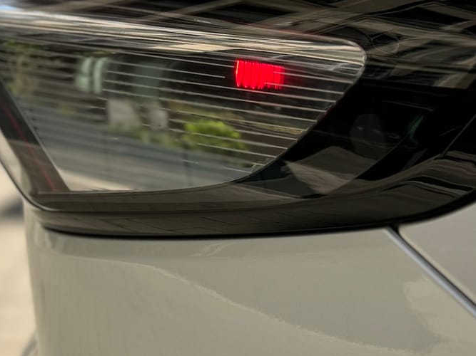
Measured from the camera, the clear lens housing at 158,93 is seventy centimetres away.
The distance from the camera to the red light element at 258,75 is sixty-seven centimetres.
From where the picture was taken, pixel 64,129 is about seventy-four centimetres away.
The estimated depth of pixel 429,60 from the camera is sixty-four centimetres.
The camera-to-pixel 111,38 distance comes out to seventy centimetres.
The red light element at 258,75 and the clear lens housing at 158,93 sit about six centimetres from each other.
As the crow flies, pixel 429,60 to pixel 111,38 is eighteen centimetres.
